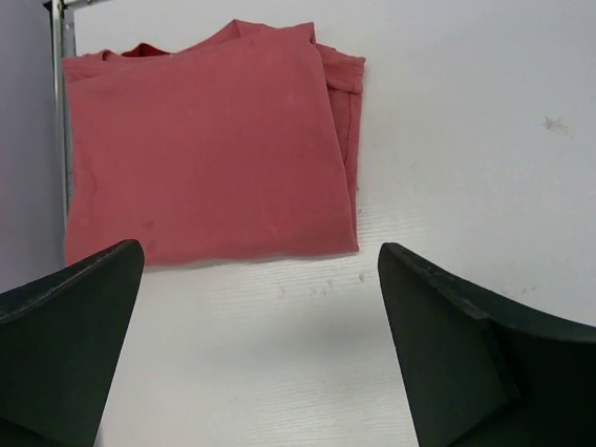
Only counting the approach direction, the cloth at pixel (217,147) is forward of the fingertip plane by 192 mm.
